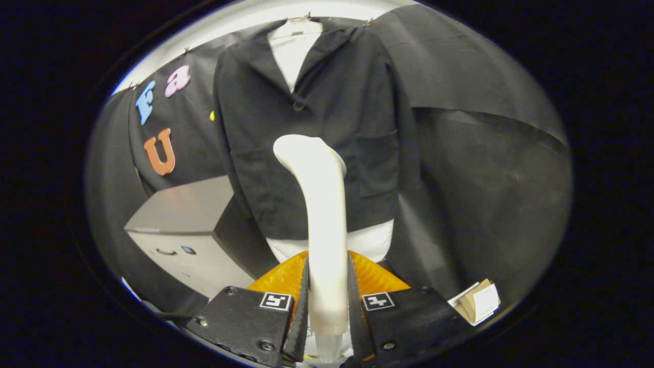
Q: Can you tell how far the surface at (368, 302) is from the camera? Give it in cm.
A: The depth is 6.1 centimeters.
Q: From this vantage point, how far off is the surface at (460, 238)? Give it in cm.
A: Its depth is about 50.1 centimeters.
Q: Which of the surface at (392, 294) and the surface at (421, 124) is at the greater distance from the camera?
A: My answer is the surface at (421, 124).
Q: Can you tell how far the surface at (343, 257) is from the camera? Give it in cm.
A: It's roughly 11.3 centimeters from the lens.
Q: For this image, determine the depth of the surface at (432, 107). Give it in cm.
A: Somewhere near 44.6 centimeters.
Q: I need the actual distance from the surface at (368, 302) to the surface at (301, 273), not the on-screen one. Give it in cm.
A: It's about 5.5 centimeters.
Q: Find the depth of the surface at (301, 273). Give it in cm.
A: 9.9 centimeters.
